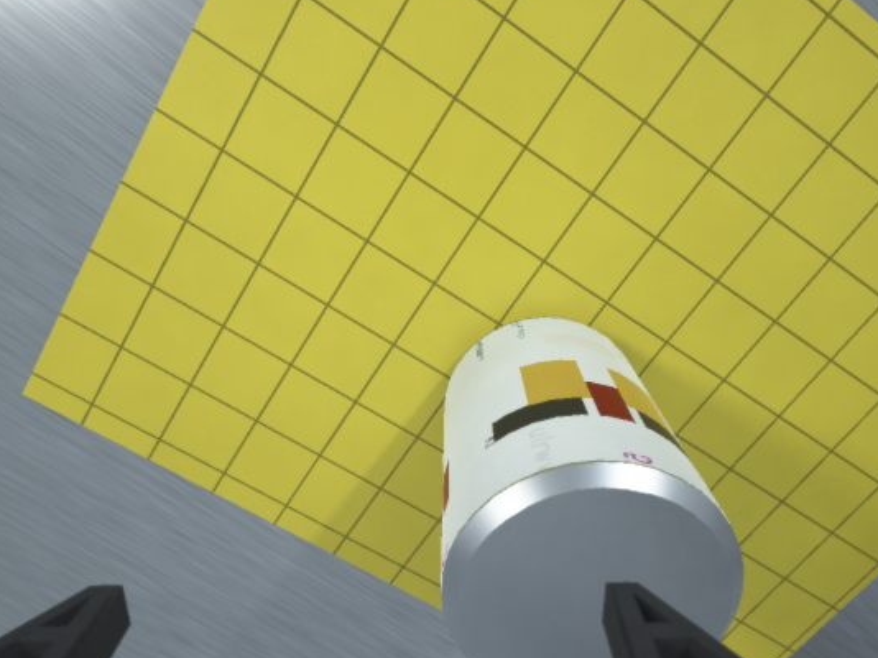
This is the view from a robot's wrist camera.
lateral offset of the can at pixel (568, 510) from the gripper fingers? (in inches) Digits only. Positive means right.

+1.5

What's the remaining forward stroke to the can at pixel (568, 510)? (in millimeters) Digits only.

50

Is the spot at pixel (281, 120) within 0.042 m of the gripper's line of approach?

No

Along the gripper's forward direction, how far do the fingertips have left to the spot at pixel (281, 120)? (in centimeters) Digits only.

16.0

